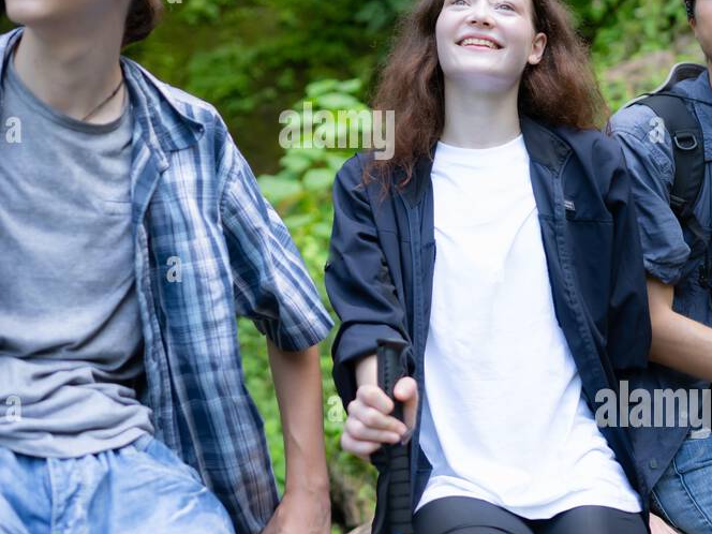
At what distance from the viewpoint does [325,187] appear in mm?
5826

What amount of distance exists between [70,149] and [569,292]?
115 centimetres

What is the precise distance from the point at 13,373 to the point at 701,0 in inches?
75.5

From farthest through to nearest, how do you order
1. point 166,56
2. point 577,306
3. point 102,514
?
point 166,56, point 577,306, point 102,514

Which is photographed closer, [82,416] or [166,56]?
[82,416]

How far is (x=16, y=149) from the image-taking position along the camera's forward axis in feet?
8.24

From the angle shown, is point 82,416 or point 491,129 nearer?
point 82,416

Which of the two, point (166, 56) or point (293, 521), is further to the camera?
point (166, 56)

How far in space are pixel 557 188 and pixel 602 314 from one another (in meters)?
0.31

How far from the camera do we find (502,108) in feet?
9.61

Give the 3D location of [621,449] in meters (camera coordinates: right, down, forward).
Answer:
(0.59, 0.41, 2.81)

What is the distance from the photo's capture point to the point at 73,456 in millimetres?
2422

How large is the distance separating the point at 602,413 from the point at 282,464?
2771 mm

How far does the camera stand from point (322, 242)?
18.8ft

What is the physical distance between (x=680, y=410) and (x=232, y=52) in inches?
281

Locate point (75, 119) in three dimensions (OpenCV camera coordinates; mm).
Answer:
(-588, -309, 2562)

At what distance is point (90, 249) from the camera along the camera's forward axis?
2.54 meters

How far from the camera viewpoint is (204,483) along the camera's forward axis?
2738 millimetres

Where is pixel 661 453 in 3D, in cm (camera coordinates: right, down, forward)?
(70, 42, 288)

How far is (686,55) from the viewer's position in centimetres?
723

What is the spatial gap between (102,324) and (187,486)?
372 millimetres

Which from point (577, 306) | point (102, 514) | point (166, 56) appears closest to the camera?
point (102, 514)

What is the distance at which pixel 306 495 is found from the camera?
8.90 feet
